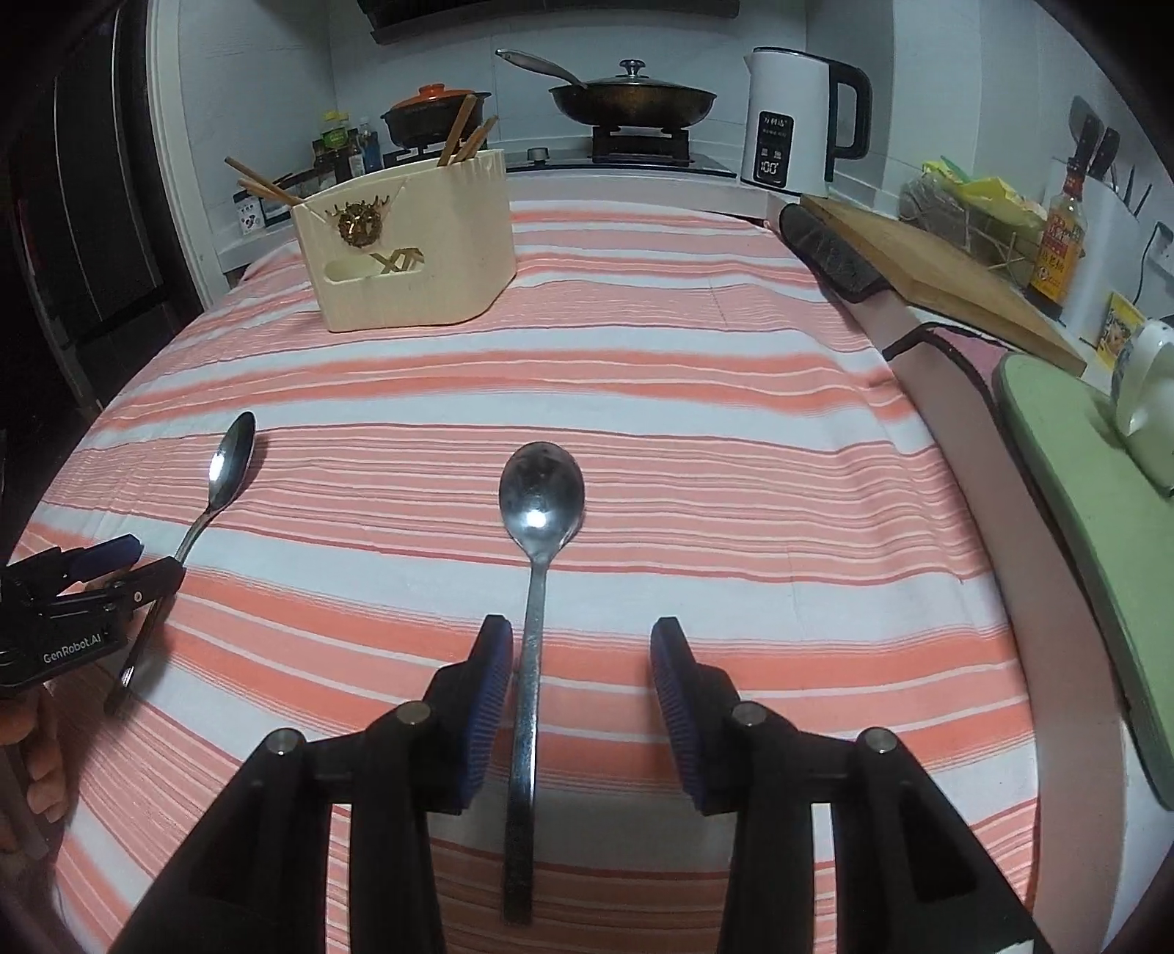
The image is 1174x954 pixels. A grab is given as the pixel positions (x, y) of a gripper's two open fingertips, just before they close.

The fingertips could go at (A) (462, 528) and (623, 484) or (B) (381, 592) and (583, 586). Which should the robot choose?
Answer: A

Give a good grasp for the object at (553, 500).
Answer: [[475, 517], [610, 495]]

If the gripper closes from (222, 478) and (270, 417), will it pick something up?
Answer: No

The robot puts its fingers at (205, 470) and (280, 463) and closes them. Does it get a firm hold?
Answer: Yes

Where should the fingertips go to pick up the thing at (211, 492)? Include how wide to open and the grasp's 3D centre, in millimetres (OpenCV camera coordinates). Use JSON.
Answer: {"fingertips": [[203, 473], [285, 452]], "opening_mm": 73, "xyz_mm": [-205, -27, 216]}

